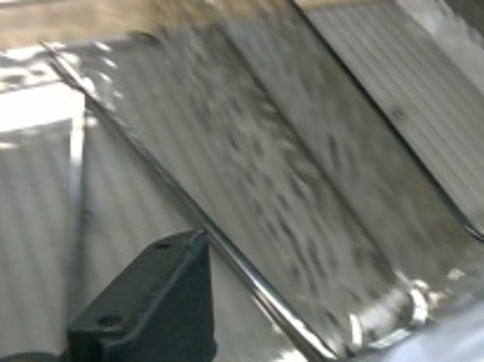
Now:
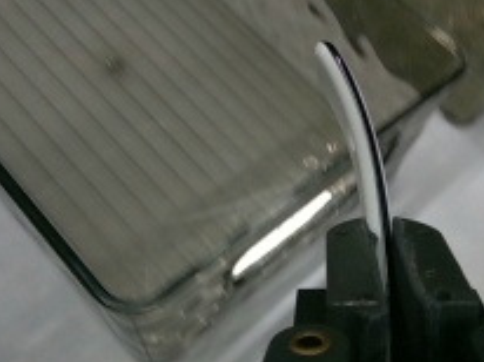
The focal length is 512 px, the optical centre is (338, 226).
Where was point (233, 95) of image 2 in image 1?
[481, 151]
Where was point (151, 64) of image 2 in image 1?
[422, 118]
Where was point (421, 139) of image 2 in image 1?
out of view
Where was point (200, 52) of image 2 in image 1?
[458, 117]
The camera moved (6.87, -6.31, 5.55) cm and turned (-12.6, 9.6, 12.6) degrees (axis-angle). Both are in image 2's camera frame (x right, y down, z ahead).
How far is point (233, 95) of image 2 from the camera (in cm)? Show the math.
In image 1: (481, 151)
Lens distortion: small
Without the rotation = (481, 151) rotated by (12.6, -9.6, -12.6) degrees = (365, 13)
Shift in x = 365 - 233 = 132 px
Pixels from centre = 365 - 338 = 27 px
Depth = (focal length * move right - pixels from centre * move ahead) / shift = (512 * 6.87 - 27 * 5.55) / 132 = (3517.44 - 149.85) / 132 = 3367.59 / 132 = 25.5 cm
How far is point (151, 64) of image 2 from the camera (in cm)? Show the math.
In image 1: (422, 118)
Lens distortion: small
Without the rotation = (422, 118) rotated by (12.6, -9.6, -12.6) degrees = (299, -13)
Shift in x = 299 - 151 = 148 px
Pixels from centre = 299 - 338 = -39 px
Depth = (focal length * move right - pixels from centre * move ahead) / shift = (512 * 6.87 - (-39) * 5.55) / 148 = (3517.44 - (-216.45)) / 148 = 3733.89 / 148 = 25.2 cm
